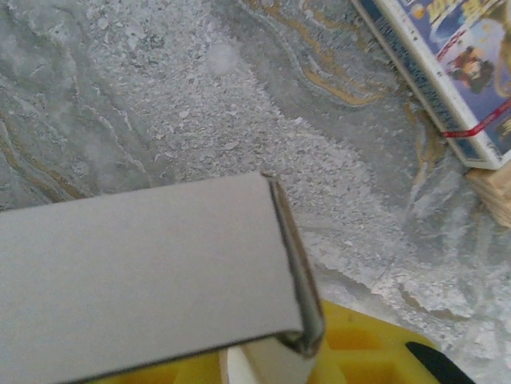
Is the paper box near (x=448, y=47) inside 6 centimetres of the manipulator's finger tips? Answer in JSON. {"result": false}
